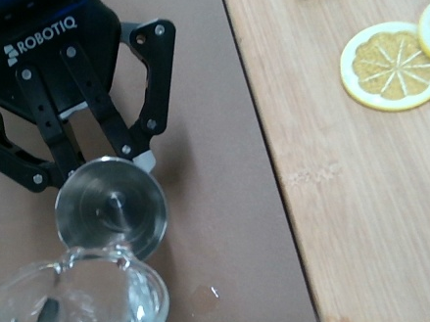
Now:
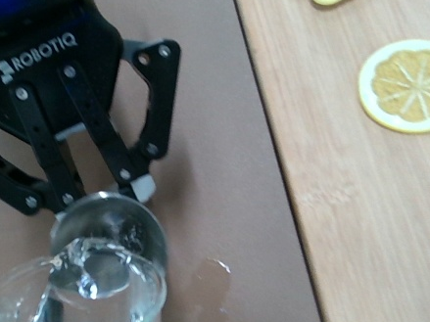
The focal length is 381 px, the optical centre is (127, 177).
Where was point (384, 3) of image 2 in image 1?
out of view
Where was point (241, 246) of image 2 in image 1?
[232, 227]
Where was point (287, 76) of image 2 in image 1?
[272, 62]
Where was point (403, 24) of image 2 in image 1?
[381, 8]
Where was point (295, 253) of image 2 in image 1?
[284, 233]
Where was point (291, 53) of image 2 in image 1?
[275, 40]
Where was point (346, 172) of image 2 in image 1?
[330, 151]
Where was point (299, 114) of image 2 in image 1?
[284, 97]
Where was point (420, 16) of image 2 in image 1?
out of view
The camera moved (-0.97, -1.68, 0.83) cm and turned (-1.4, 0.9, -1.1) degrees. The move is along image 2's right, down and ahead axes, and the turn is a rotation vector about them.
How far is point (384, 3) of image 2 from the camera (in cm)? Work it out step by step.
Same point in image 1: out of view, so can't triangulate
Depth ≈ 24.3 cm
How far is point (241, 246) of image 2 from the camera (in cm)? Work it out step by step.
Same point in image 1: (232, 227)
Lens distortion: small
With the camera's turn undone = (232, 227) rotated by (1.4, -0.9, 1.1) degrees = (224, 219)
Parallax in y = 219 − 246 = -27 px
Pixels from centre = 219 − 177 = 42 px
Depth = (focal length × move down − pixels from centre × move ahead) ÷ parallax = (381 × (-1.68) − 42 × 0.83) ÷ (-27) = (-640.08 − 34.86) ÷ (-27) = -674.94 ÷ (-27) = 25.0 cm
